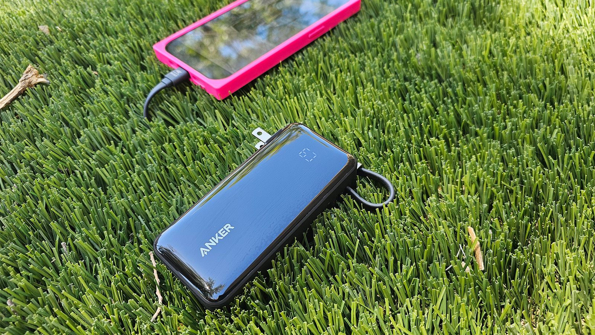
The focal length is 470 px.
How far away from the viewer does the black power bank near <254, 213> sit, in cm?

It's about 21.6cm away.

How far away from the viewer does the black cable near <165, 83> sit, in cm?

It's about 29.9cm away.

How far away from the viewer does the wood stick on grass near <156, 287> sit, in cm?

It's about 22.0cm away.

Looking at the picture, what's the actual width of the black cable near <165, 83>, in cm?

Something like 0.5cm.

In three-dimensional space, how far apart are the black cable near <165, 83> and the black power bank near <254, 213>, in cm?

About 12.9cm, straight-line.

